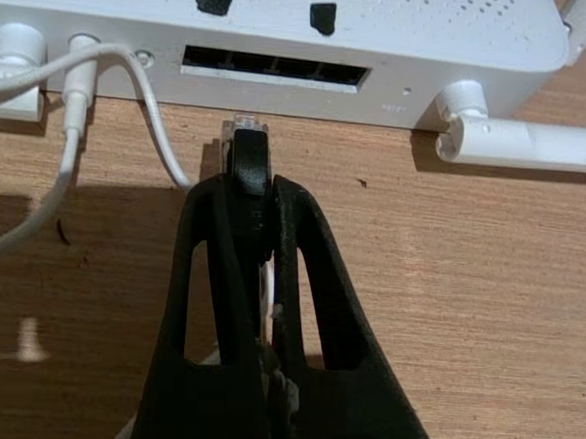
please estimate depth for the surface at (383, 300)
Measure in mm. 171 mm
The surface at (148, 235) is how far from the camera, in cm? 16.1 cm
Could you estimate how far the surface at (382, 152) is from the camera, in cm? 20.2 cm
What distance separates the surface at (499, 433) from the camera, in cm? 16.1 cm
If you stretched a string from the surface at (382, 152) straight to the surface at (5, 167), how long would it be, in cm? 12.3 cm
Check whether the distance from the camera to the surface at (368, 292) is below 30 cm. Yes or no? Yes
